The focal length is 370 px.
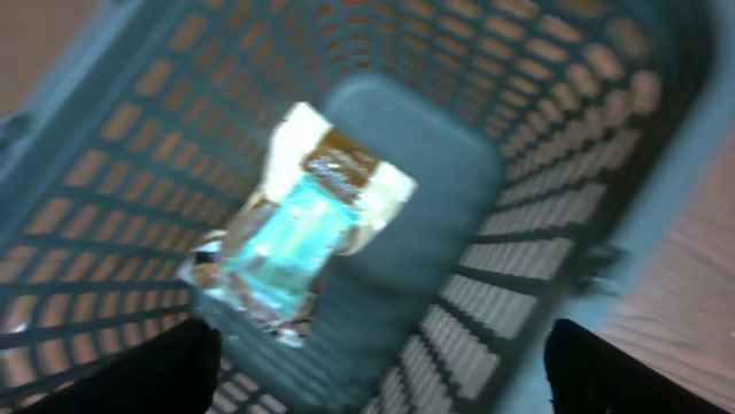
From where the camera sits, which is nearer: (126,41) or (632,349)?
(126,41)

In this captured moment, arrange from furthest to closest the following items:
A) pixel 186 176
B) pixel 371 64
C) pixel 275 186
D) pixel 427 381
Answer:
pixel 371 64 > pixel 275 186 > pixel 186 176 > pixel 427 381

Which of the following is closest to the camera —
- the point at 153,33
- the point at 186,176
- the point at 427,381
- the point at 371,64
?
the point at 153,33

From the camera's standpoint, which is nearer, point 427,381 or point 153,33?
point 153,33

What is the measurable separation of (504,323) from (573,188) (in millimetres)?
94

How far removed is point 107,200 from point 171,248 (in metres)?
0.104

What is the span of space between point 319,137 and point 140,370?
0.353 meters

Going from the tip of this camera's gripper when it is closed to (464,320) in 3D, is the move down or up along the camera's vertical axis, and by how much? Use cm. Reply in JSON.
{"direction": "down", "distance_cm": 4.7}

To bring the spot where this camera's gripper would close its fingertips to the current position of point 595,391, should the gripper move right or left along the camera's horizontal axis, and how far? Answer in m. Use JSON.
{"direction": "right", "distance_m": 0.047}

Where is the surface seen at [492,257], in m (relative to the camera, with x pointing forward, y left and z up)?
(0.299, -0.099, -0.039)

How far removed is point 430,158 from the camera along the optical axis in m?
0.428

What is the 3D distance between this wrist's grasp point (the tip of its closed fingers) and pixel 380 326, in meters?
0.321

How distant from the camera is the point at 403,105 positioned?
43.8cm

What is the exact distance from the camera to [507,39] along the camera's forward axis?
272 millimetres

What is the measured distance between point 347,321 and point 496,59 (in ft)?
0.962

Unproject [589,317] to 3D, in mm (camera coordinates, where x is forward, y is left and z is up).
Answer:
(153, -91, -46)

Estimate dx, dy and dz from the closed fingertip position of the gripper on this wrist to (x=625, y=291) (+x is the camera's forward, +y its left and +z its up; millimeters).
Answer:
(54, -104, 0)

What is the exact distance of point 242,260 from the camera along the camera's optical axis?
14.10 inches

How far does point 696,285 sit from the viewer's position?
408 mm

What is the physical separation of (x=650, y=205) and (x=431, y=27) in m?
0.225

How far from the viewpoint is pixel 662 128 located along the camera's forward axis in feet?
0.560

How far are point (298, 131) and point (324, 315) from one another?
0.201 meters

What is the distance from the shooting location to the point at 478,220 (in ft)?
1.334

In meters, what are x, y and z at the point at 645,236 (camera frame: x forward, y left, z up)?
(0.150, -0.112, -0.012)

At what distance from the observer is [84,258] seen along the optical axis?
0.882 ft

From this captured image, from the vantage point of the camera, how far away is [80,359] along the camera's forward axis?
0.278 metres

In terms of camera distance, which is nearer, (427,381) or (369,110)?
(427,381)
